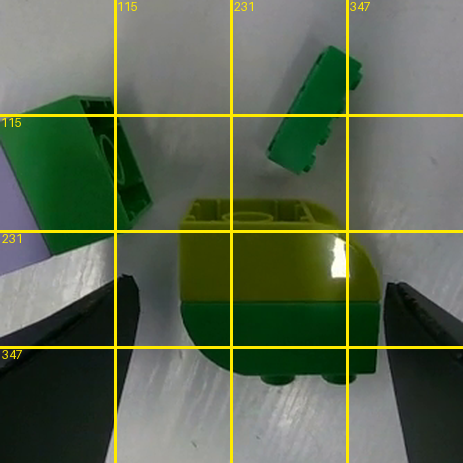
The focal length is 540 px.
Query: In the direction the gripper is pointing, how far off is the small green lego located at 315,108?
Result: 2.7 centimeters
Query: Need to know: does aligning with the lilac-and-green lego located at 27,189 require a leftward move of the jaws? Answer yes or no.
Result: Yes
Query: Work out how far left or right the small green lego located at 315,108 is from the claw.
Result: Right 1.4 centimeters
